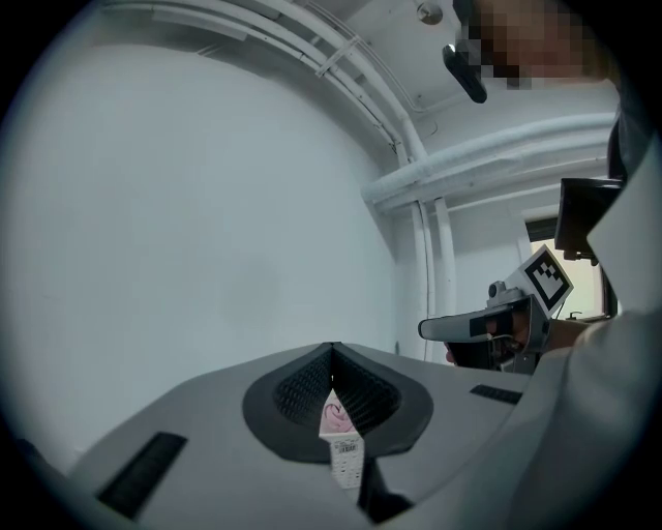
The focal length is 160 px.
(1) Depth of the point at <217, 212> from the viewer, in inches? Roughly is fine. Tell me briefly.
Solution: The point at <217, 212> sits 20 inches from the camera.
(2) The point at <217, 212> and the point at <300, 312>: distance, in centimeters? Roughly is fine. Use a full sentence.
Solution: From the point at <217, 212> to the point at <300, 312> it is 56 centimeters.
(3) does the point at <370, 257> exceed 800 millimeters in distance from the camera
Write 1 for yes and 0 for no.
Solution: 1
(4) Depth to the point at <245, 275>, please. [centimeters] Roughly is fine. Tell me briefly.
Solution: The depth of the point at <245, 275> is 57 centimeters.
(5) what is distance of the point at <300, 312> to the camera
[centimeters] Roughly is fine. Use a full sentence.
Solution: From where the picture was taken, the point at <300, 312> is about 71 centimeters away.
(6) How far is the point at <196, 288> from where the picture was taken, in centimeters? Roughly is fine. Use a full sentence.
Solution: Relative to the camera, the point at <196, 288> sits at a depth of 44 centimeters.
